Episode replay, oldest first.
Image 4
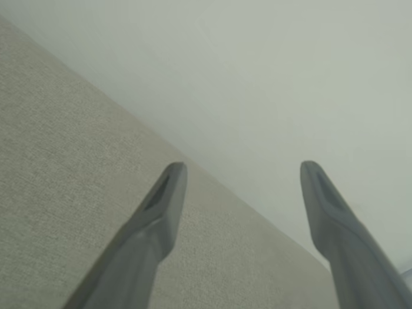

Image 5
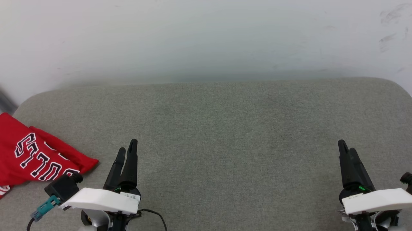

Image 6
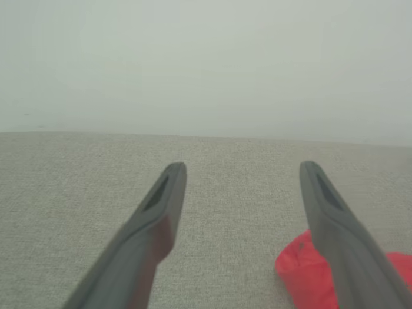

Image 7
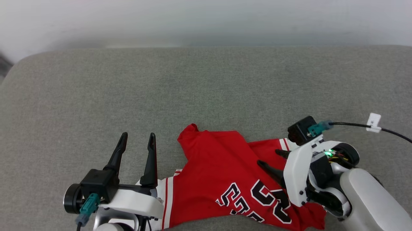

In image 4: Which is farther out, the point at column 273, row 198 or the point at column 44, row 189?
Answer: The point at column 273, row 198
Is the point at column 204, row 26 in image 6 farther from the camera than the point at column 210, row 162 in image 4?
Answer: No
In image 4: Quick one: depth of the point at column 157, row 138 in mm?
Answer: About 461 mm
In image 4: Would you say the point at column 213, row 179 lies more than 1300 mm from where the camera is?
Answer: No
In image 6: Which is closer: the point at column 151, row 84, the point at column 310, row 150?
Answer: The point at column 310, row 150
